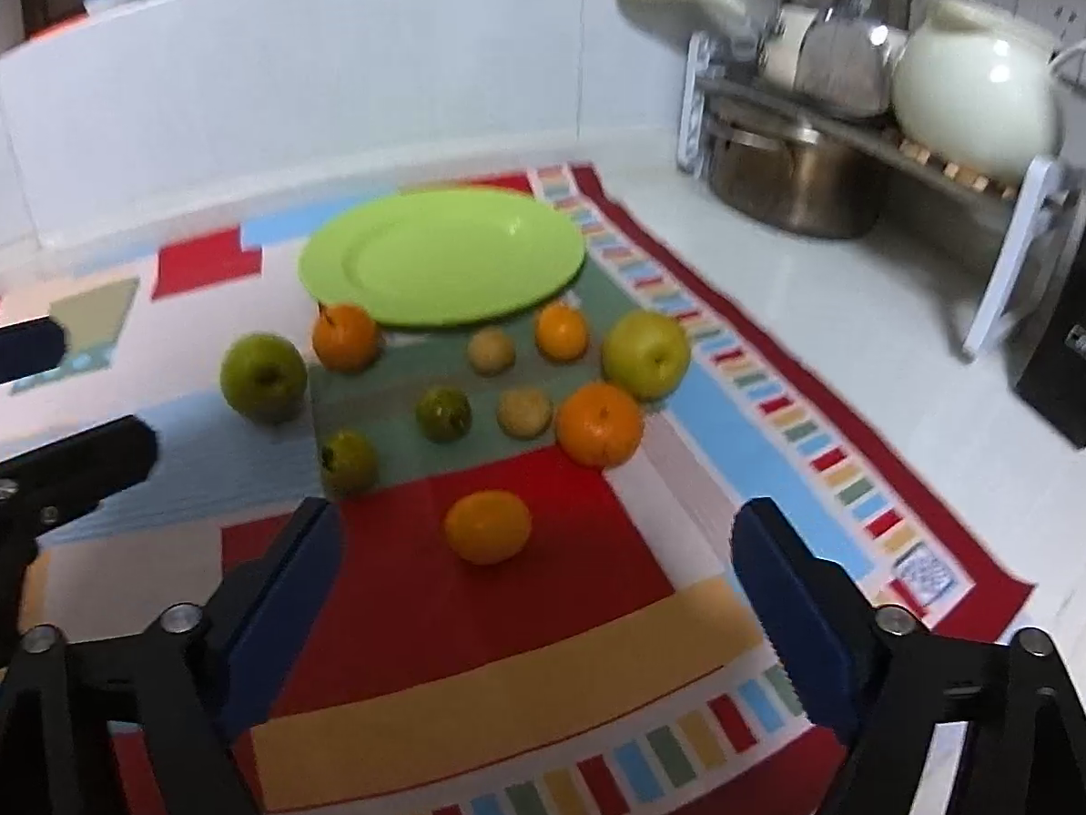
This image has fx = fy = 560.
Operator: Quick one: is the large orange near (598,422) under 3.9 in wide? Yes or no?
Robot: Yes.
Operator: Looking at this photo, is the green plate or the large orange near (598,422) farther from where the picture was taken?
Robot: The green plate.
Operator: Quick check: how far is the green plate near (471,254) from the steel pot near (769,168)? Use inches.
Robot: Approx. 11.4 in.
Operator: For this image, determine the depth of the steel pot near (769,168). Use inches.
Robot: Approx. 18.9 in.
